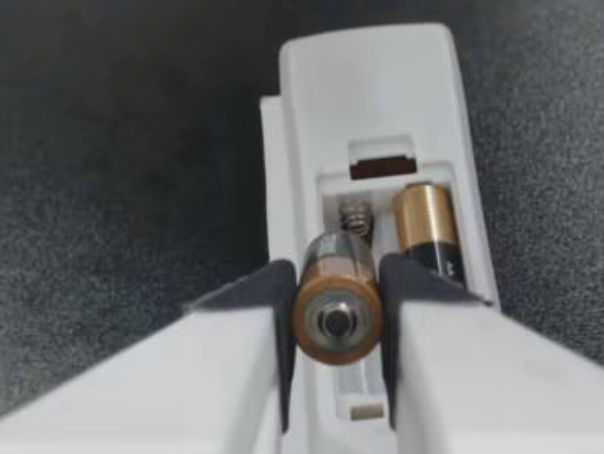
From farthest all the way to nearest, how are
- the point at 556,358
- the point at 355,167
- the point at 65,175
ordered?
the point at 65,175 → the point at 355,167 → the point at 556,358

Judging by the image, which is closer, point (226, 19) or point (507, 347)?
point (507, 347)

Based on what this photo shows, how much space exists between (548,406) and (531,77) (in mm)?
220

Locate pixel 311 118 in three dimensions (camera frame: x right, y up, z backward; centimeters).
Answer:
(0.2, 2.6, -24.7)

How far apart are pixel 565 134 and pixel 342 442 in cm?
11.4

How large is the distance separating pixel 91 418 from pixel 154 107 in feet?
0.73

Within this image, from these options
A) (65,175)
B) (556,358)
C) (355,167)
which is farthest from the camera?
(65,175)

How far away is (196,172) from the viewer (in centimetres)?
27.4

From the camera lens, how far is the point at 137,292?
0.26 meters

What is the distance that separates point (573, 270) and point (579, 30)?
0.261 feet

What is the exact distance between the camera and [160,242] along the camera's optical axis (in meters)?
0.26

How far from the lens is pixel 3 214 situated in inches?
10.69

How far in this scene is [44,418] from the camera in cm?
7.3

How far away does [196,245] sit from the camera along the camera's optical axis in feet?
0.86

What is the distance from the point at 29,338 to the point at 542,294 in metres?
0.13

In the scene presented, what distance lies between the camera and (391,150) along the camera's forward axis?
0.793 ft

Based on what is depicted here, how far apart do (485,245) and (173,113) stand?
0.331ft

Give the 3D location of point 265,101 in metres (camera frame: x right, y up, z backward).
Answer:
(-0.010, 0.035, -0.281)

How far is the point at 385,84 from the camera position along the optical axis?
0.25 m

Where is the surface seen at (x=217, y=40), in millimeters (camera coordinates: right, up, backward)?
(-25, 55, -299)

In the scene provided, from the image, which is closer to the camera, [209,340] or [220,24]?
[209,340]

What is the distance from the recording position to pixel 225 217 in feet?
0.87
